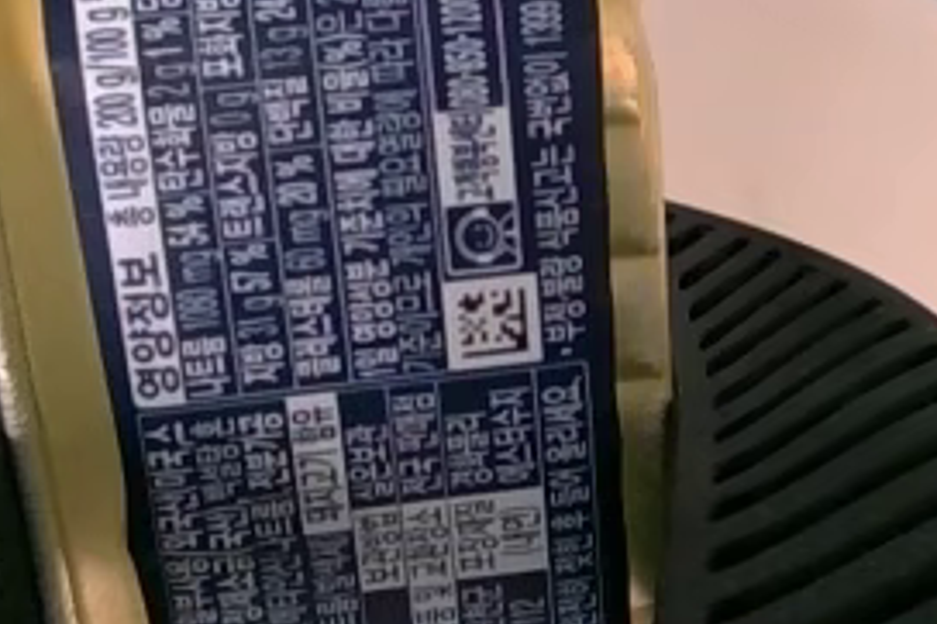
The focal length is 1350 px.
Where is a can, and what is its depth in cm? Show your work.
Position in the image: (301, 112)
Edges: (1, 401), (667, 290)
Apparent size = √((667 − 1)² + (401 − 290)²) = 675 px
Actual size ≈ 4.8 cm
Distance from the camera = focal length × actual size / apparent size = 1350 × 4.8 / 675 = 9.6 cm
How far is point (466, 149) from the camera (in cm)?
9.4
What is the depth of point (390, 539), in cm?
10.0
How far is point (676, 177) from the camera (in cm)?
39.1
